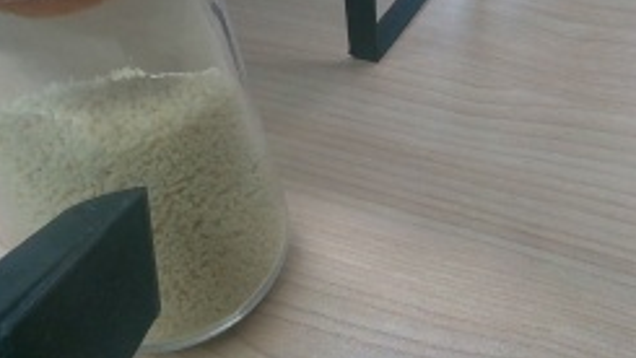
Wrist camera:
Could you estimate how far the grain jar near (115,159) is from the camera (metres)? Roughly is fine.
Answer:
approx. 0.07 metres
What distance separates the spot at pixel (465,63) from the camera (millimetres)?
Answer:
approx. 161 millimetres
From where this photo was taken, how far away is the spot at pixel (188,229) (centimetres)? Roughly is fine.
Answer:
approx. 8 centimetres
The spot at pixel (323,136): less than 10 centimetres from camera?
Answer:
no
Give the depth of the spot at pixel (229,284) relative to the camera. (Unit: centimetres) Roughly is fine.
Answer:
approx. 9 centimetres
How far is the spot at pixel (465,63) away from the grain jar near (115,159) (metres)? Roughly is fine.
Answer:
approx. 0.12 metres
